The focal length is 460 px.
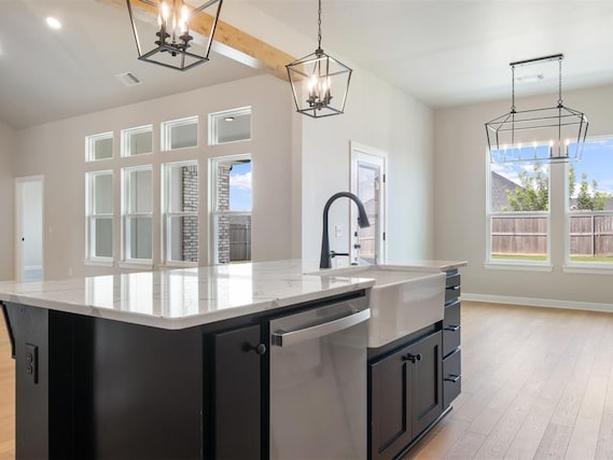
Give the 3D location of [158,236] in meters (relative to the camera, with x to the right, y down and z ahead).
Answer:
(-2.09, 0.09, 6.61)

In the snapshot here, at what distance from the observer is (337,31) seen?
4.68 meters

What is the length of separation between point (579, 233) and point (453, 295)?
4762 millimetres

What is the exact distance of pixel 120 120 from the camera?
708cm

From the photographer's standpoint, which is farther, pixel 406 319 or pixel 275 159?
pixel 275 159

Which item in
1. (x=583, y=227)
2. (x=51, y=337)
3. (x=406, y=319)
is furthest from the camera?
(x=583, y=227)

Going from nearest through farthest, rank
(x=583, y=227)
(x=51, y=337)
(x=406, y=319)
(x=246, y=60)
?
(x=51, y=337)
(x=406, y=319)
(x=246, y=60)
(x=583, y=227)

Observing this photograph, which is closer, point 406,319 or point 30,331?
point 30,331

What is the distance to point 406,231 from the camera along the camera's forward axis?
6.77 metres

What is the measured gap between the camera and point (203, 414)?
1.21 m

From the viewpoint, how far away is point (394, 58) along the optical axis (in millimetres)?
5382

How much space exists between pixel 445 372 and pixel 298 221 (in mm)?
2642

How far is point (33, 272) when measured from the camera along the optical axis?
10530 mm

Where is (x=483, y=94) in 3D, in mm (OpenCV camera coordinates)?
(2578, -1980, 6676)

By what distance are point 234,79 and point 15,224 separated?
5.68m

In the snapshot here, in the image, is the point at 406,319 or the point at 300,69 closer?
the point at 406,319

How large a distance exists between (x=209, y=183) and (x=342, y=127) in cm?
190

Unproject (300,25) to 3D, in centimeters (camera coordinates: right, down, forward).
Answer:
(-6, -202, 457)

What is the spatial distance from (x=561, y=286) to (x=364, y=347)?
18.9 ft

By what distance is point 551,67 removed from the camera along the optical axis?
5.53 metres

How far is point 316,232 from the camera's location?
5.08 m

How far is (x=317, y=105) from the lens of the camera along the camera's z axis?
287cm

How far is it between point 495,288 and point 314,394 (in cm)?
616
